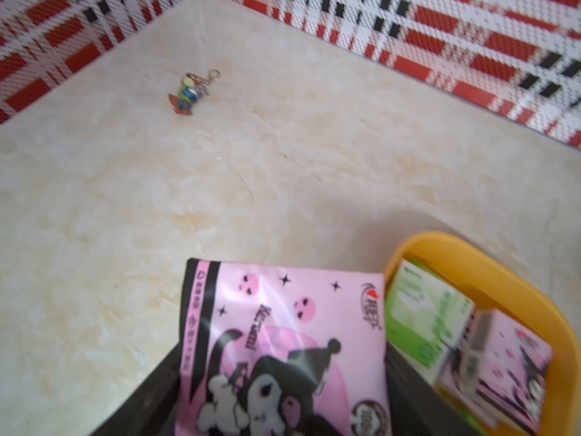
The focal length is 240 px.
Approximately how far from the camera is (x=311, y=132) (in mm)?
398

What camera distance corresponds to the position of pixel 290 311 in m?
0.076

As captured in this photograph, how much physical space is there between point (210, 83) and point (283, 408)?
48.0cm

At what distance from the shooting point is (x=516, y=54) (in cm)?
38.7

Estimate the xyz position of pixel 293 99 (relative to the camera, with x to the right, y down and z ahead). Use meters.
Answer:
(0.005, -0.194, 0.428)

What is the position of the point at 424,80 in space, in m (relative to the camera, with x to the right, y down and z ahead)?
(0.254, -0.245, 0.477)

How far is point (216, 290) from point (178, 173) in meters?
0.321

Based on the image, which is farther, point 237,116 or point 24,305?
point 237,116

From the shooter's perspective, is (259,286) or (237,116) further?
(237,116)

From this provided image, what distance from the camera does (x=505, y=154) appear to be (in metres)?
0.405

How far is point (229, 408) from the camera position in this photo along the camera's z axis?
0.222ft

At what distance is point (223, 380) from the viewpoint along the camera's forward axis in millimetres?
69

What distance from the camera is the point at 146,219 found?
32.0 cm

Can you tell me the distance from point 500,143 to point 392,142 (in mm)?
179

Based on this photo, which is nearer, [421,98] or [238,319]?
[238,319]

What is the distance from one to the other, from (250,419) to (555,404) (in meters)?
0.286

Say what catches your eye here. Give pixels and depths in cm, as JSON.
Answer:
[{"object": "shallow yellow-orange plastic storage box", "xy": [494, 271], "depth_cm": 25.1}, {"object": "dark cartoon character", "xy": [299, 376], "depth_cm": 7.1}, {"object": "green-and-white tissue pack", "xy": [422, 316], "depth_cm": 23.4}]

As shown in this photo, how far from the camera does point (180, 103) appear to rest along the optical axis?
0.382 meters
